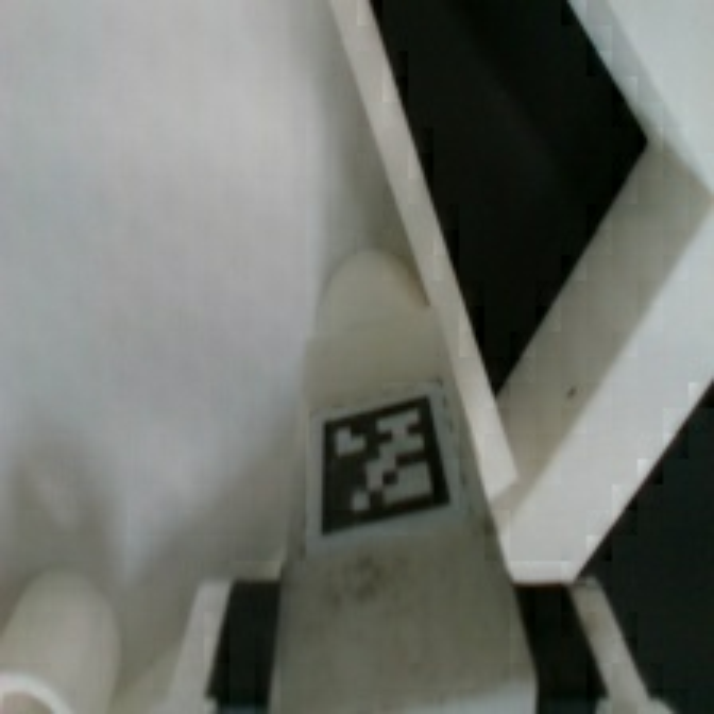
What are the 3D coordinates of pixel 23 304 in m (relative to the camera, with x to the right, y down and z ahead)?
(-0.095, -0.007, 0.142)

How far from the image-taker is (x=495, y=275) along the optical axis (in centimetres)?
13.9

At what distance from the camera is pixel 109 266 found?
0.139 m

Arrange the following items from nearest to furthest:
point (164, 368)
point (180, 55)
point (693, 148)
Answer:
1. point (693, 148)
2. point (180, 55)
3. point (164, 368)

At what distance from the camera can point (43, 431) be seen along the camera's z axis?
153mm

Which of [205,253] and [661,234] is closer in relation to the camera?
[661,234]

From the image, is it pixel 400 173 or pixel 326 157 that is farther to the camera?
pixel 326 157

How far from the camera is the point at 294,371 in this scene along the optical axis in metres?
0.147

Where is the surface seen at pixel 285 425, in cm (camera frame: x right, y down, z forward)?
(-2.3, 1.3, 15.2)

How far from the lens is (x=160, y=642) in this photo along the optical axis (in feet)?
0.542

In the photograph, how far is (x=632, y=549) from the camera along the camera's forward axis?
0.540 ft

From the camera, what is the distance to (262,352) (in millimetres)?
146

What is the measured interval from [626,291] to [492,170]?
3.6cm

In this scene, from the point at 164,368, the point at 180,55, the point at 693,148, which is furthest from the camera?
the point at 164,368

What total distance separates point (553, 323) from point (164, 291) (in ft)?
0.354

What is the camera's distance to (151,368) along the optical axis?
0.483ft

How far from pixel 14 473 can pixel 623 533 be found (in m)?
0.192

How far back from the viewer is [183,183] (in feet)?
0.438

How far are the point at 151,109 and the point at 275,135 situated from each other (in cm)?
3.2

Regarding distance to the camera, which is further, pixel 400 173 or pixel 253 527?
pixel 253 527

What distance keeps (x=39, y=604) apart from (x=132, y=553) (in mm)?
28

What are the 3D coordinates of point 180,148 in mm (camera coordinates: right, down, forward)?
(-47, -30, 131)

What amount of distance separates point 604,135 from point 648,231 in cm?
1.9
